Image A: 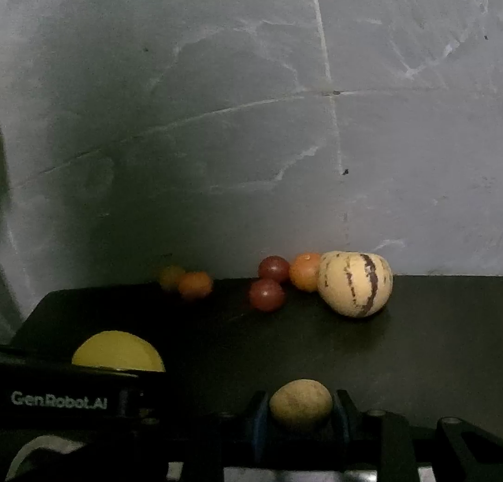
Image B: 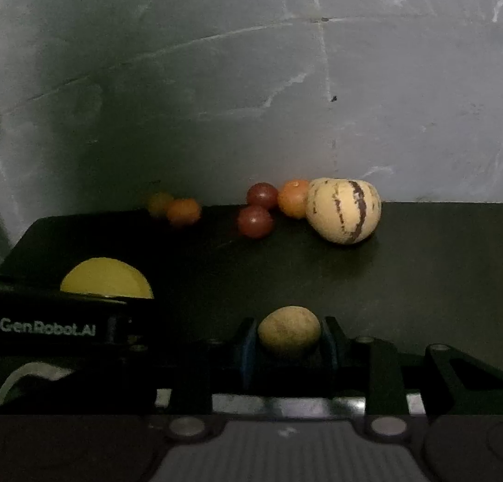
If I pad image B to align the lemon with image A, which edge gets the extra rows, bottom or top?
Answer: top
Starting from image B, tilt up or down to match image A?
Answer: up
